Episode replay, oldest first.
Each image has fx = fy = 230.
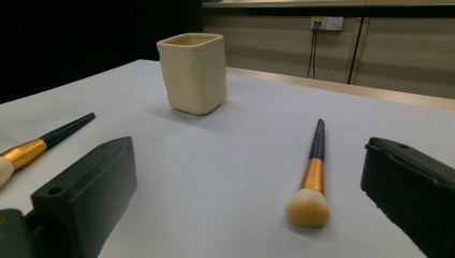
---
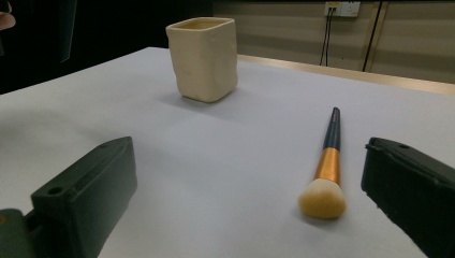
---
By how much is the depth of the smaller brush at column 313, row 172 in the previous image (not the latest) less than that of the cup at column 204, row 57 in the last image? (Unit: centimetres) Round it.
9

